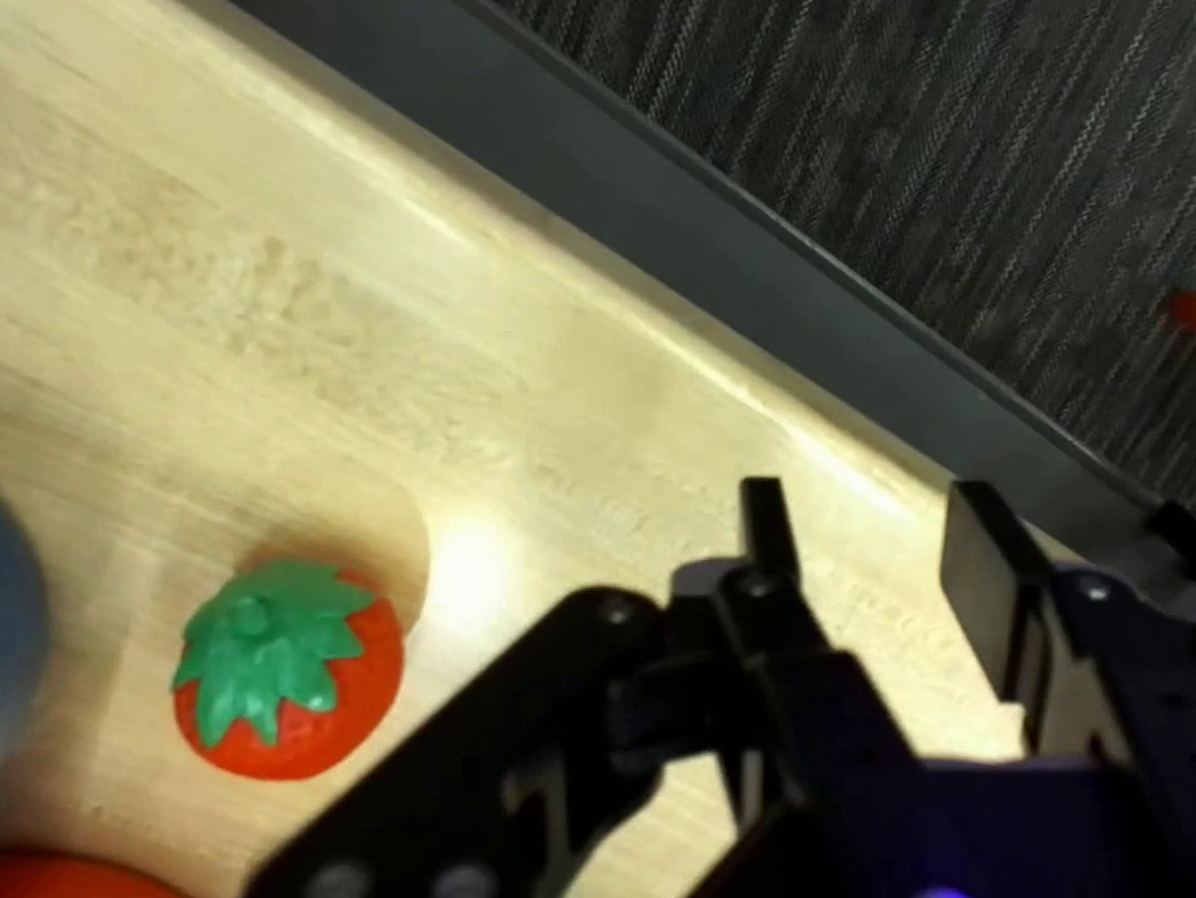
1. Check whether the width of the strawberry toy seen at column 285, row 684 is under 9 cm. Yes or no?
yes
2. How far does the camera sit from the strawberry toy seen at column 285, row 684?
17.6 cm.
